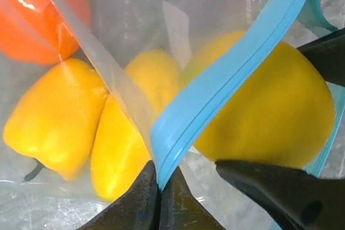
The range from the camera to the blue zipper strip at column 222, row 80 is 12 centimeters.
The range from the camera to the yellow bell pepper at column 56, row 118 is 27 centimeters.
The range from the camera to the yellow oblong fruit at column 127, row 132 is 27 centimeters.
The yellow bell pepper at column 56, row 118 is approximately 6 centimeters in width.
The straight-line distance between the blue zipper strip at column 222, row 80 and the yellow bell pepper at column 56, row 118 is 18 centimeters.
